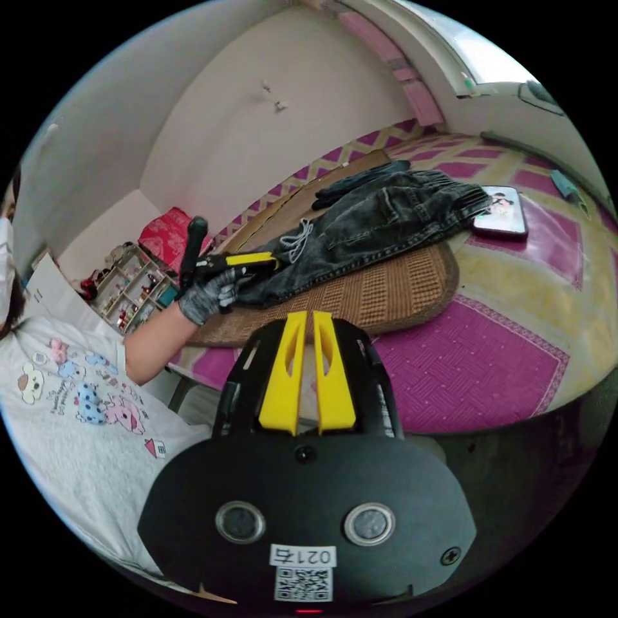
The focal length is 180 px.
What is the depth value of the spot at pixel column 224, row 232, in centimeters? It's about 320.9 cm away.
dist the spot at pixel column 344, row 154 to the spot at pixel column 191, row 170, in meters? About 2.515 m apart.
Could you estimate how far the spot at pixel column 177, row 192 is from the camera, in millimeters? Approximately 2488 mm.
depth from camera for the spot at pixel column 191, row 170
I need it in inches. Estimated at 83.1 in.
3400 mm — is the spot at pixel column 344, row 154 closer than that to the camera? yes
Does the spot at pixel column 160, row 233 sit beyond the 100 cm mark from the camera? yes
